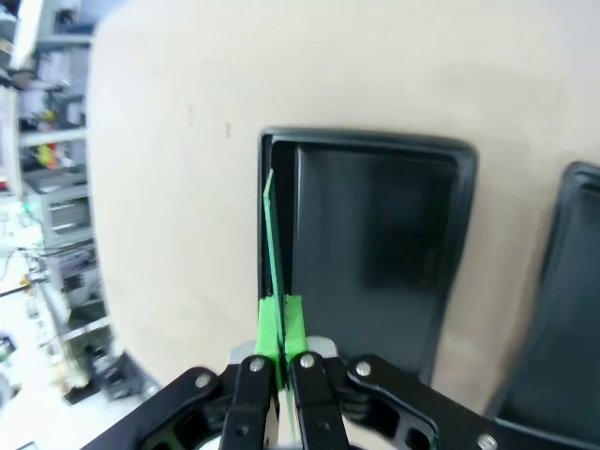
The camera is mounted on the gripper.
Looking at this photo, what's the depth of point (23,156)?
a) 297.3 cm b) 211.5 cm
a
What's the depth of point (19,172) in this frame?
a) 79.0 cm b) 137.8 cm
b
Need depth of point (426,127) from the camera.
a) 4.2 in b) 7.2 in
b
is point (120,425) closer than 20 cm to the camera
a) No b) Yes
b
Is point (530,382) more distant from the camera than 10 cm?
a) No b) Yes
b
